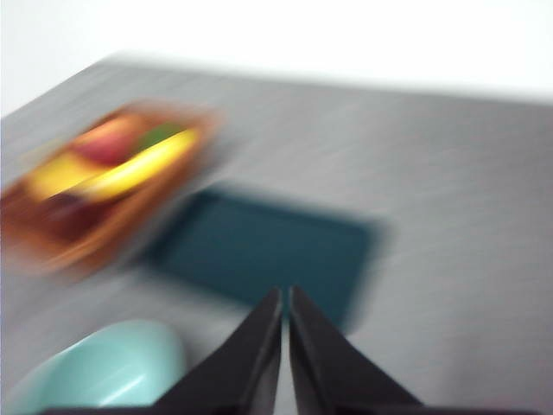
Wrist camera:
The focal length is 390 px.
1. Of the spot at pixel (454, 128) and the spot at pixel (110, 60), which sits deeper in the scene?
spot at pixel (110, 60)
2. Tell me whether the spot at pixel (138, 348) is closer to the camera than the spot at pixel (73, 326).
yes
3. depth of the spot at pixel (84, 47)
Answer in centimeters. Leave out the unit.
94.7
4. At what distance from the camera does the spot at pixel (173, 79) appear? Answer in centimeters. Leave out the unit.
82.1
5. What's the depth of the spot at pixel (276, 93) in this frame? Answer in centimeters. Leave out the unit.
73.4
